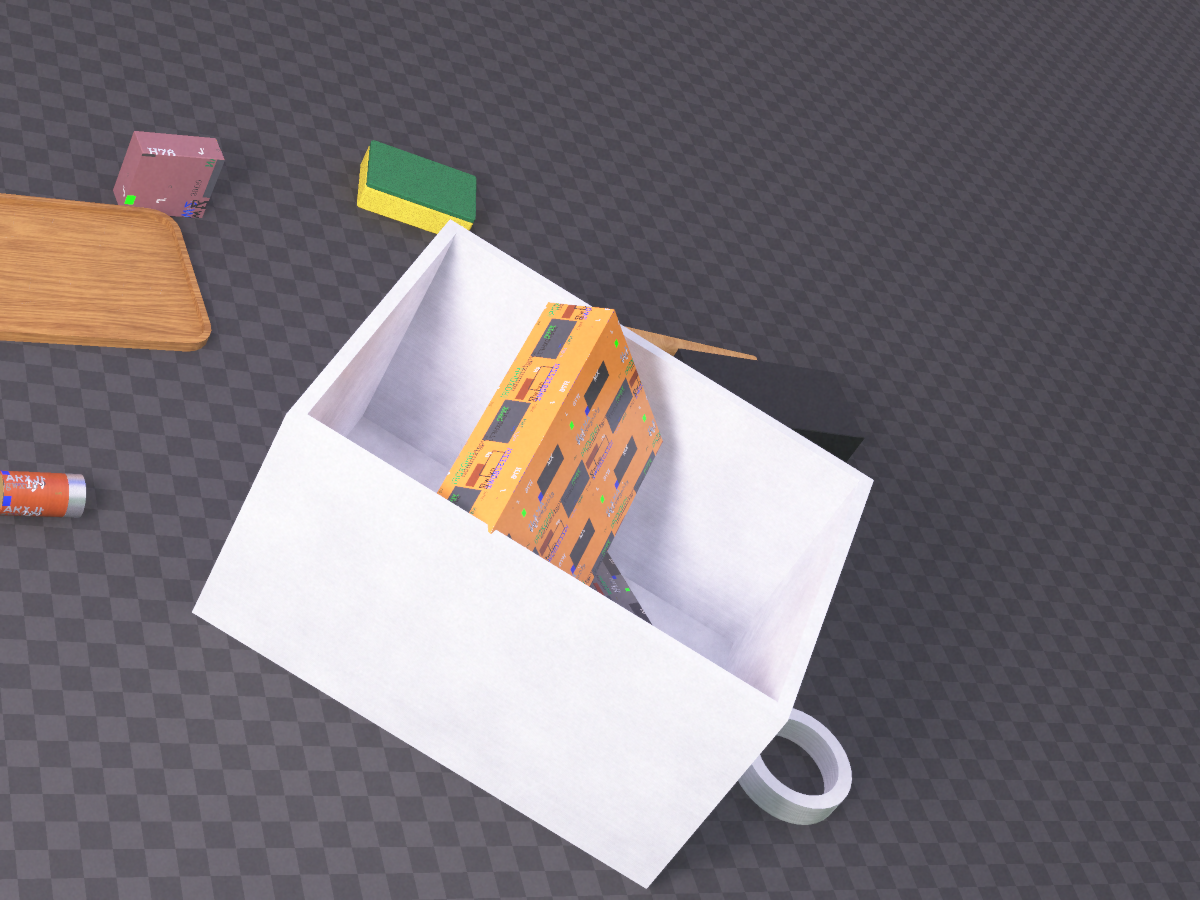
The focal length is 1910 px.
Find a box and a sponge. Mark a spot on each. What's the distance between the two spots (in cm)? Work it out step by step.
Box: pixel (169, 173), depth ≈ 169.1 cm
Sponge: pixel (415, 189), depth ≈ 186.7 cm
Offset across the image ≈ 20.1 cm
Depth offset = 186.7 - 169.1 = 17.6 cm
Straight-line distance = √(offset across the image² + depth offset²) = √(20.1² + 17.6²) = 26.7 cm
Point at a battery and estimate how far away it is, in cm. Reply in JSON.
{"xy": [42, 494], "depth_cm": 140.7}
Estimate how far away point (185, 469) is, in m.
1.527
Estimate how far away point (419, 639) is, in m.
1.371
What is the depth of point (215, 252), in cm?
172.4
